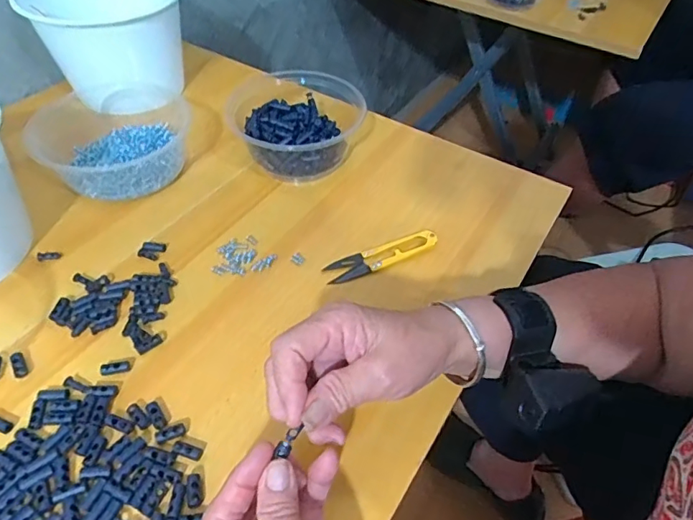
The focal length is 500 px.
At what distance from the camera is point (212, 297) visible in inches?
15.79

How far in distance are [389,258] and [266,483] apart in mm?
217

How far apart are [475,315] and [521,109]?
1.042m

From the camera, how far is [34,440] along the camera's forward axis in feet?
1.045

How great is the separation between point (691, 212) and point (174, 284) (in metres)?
1.100

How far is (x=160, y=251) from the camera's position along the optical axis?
42.8 cm

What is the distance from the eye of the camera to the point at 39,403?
33.5 centimetres

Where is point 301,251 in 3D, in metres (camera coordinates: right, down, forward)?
(-0.038, -0.007, 0.429)

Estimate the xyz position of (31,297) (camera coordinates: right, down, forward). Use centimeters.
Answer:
(-24.1, 2.9, 39.4)

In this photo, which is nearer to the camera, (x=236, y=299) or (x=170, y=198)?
(x=236, y=299)

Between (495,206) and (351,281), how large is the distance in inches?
6.62

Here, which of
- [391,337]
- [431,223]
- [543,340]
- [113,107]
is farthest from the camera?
[113,107]

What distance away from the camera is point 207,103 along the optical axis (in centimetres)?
57.3

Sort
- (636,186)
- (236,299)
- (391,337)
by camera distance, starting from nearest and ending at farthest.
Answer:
(391,337) → (236,299) → (636,186)

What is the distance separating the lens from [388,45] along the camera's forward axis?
106.5 cm

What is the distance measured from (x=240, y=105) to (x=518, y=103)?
90.3 cm

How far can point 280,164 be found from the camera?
0.470 metres

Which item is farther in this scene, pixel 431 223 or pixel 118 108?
pixel 118 108

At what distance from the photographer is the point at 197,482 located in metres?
0.304

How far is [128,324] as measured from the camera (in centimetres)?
37.6

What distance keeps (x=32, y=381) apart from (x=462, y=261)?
0.332 metres

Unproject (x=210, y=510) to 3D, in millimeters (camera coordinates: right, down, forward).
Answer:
(-67, 124, 250)

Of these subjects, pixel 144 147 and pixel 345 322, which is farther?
pixel 144 147
